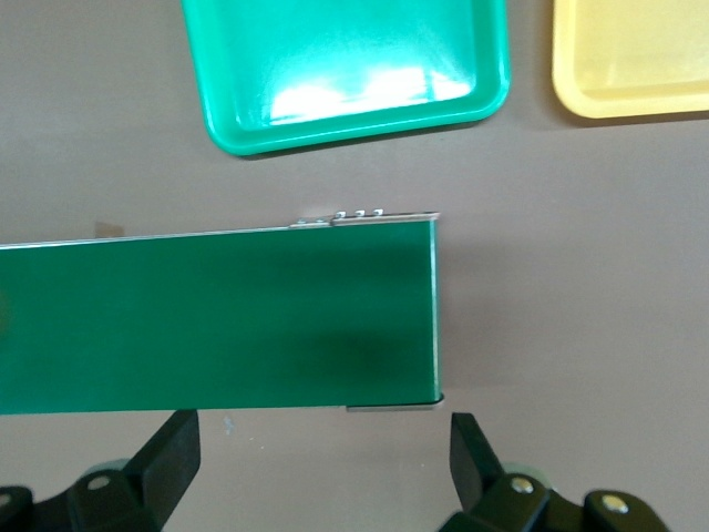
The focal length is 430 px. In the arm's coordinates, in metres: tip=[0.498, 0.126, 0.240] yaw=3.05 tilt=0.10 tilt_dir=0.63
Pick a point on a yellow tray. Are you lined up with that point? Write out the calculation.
Yellow tray: pixel (630, 68)
Spot straight below the gripper: (357, 303)
Offset right in the image ≈ 0.223 m
Offset up in the image ≈ 0.186 m
Image right, in the arm's axes = (cos(yaw), sin(yaw)) = (cos(3.05), sin(3.05)) = (-0.996, 0.091)
Image up, in the arm's axes = (-sin(yaw), cos(yaw)) = (-0.091, -0.996)
Move = offset right · image right + offset up · image up = 0.223 · (-0.996, 0.091) + 0.186 · (-0.091, -0.996) = (-0.239, -0.165) m
Goal = tip + move = (0.498, 0.126) + (-0.239, -0.165) = (0.259, -0.039) m
Length of the move = √((-0.239)² + (-0.165)²) = 0.290 m
Lined up (within 0.02 m)? 0.290 ≥ 0.02, so no
